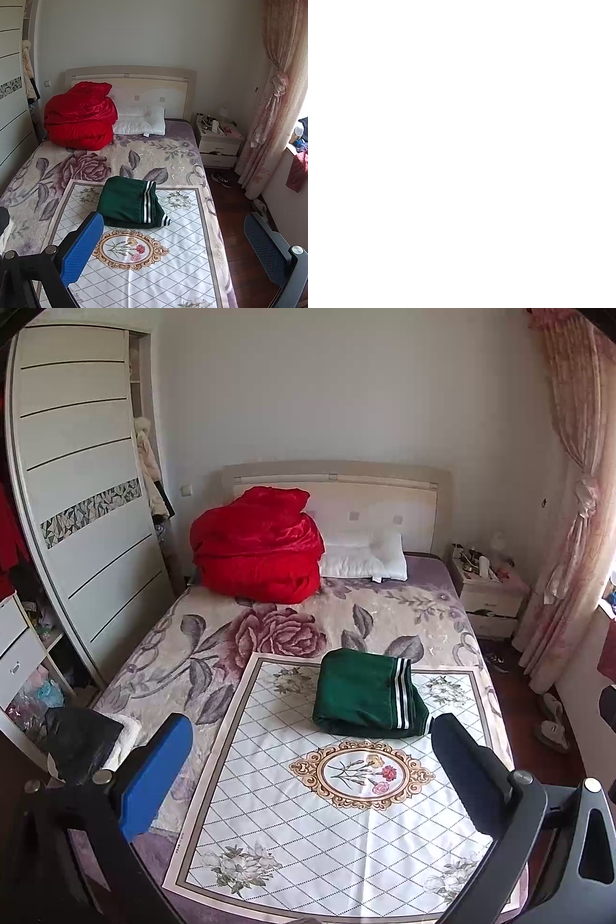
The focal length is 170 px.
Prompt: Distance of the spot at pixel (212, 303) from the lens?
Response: 23.3 inches

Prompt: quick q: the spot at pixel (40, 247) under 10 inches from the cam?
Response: no

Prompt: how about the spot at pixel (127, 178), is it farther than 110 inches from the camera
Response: no

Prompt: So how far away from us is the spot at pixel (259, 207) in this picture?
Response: 80.7 inches

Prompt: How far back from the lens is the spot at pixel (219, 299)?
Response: 23.8 inches

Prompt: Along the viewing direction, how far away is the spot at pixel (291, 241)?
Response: 51.9 inches

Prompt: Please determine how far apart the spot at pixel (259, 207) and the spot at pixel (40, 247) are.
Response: 103.9 inches

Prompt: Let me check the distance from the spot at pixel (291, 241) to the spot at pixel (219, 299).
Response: 59.2 inches

